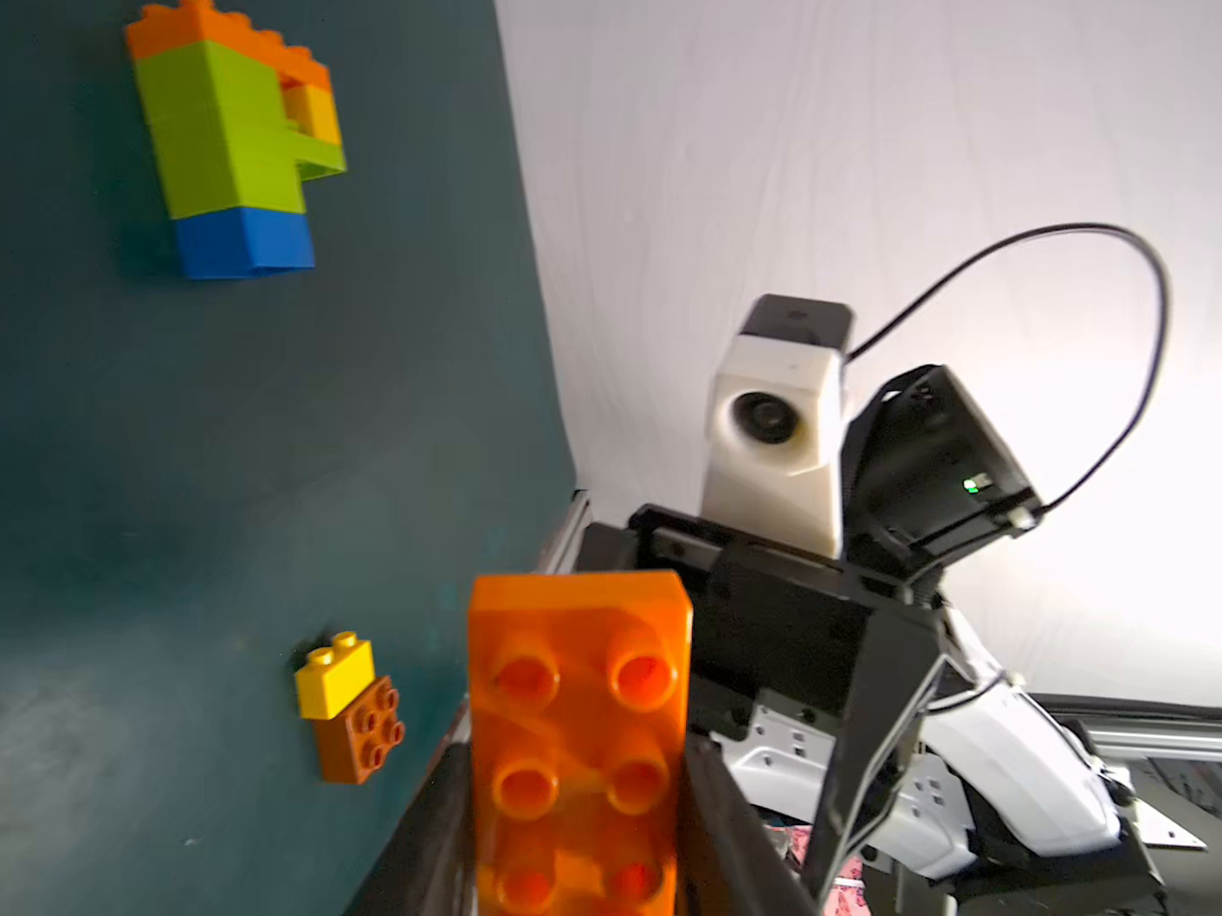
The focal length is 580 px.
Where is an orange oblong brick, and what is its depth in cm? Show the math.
Position in the image: (578, 646)
Endpoints: (474, 777), (678, 777)
Span in pixels = 678 - 474 = 204 px
Actual span ≈ 3.0 cm
Distance = focal length × actual span / span in pixels = 580 × 3.0 / 204 = 8.5 cm
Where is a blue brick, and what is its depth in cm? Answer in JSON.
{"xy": [237, 241], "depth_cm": 19.3}
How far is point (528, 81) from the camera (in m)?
0.55
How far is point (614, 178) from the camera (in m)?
0.57
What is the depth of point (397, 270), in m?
0.33
